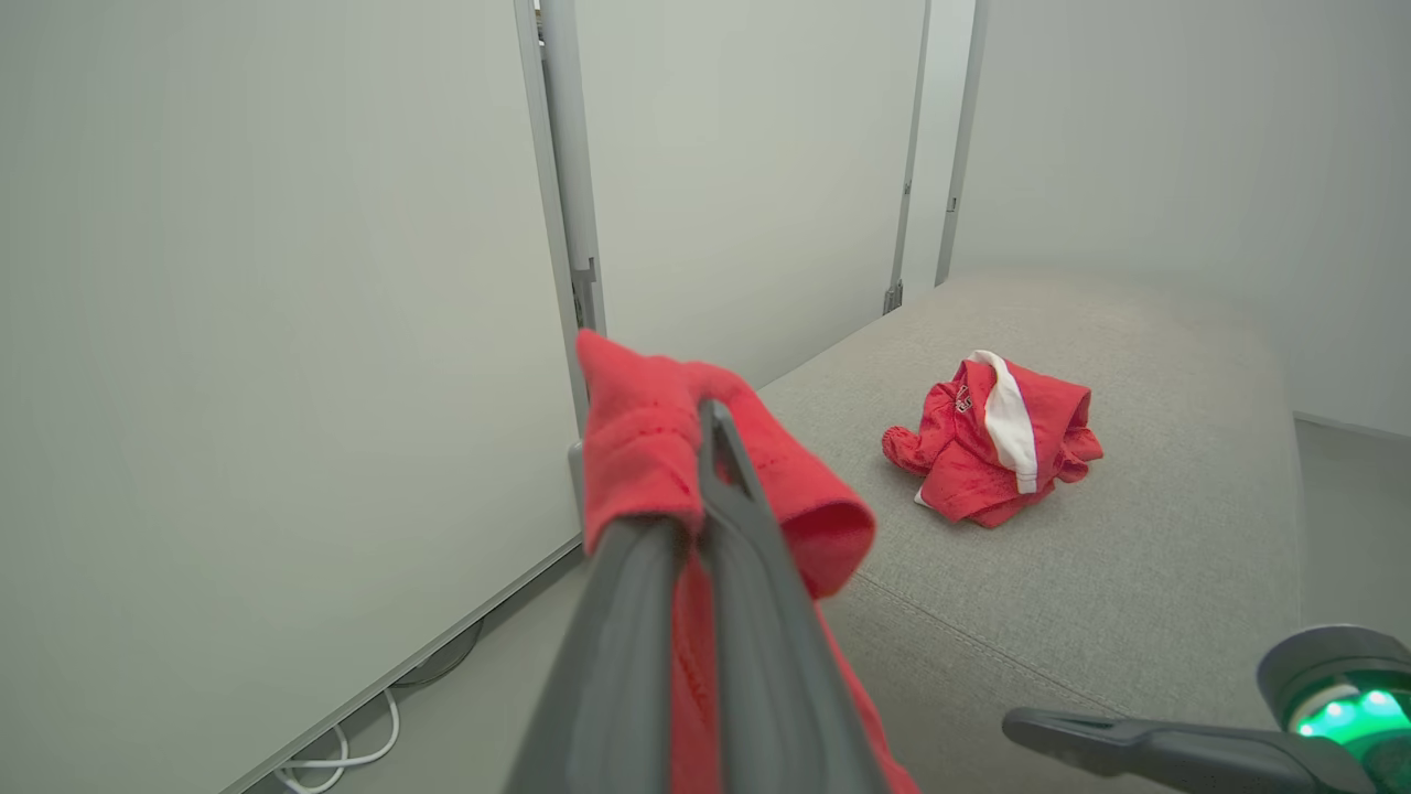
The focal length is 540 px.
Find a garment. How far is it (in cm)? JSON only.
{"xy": [1006, 439], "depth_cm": 42.1}
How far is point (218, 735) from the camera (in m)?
0.51
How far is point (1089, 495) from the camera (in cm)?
45.2
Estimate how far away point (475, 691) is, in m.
0.71
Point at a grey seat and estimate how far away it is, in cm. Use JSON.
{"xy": [1109, 608], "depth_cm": 36.3}
